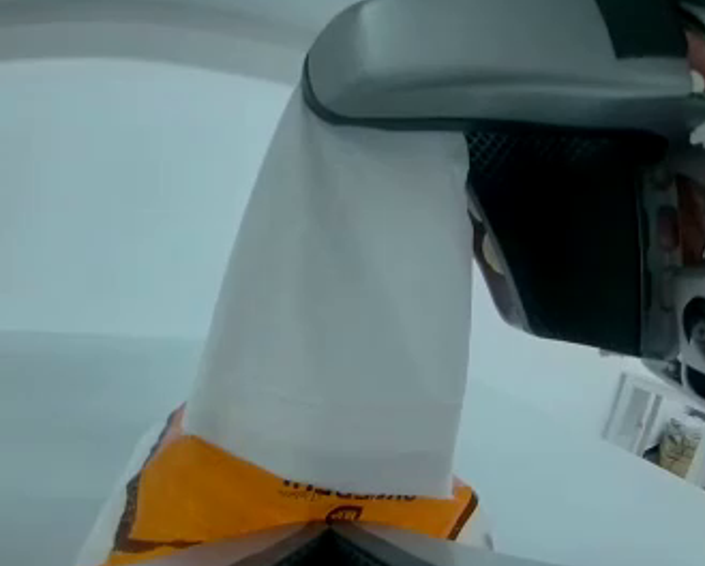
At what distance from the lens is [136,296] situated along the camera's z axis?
577 millimetres

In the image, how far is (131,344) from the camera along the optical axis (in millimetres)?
522

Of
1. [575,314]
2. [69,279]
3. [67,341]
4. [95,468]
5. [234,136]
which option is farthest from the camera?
[234,136]

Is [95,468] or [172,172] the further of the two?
[172,172]

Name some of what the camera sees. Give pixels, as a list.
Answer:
- tissue (337, 301)
- pack (208, 502)

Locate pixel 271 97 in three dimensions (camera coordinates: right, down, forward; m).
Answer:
(-0.168, -0.411, 0.682)

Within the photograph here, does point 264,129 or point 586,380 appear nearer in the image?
point 264,129

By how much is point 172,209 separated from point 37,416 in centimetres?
47.4

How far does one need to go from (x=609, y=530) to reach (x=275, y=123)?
3.081 feet

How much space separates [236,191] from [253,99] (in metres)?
0.21

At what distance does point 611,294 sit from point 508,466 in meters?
0.44

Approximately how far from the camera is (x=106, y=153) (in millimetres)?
545

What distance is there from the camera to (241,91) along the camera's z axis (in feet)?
2.15

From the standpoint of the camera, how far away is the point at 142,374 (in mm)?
394

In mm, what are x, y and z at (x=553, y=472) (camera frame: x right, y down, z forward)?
(335, 286, 419)

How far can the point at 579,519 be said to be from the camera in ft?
1.04

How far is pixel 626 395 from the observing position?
1269 millimetres

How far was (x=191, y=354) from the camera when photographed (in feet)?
1.73
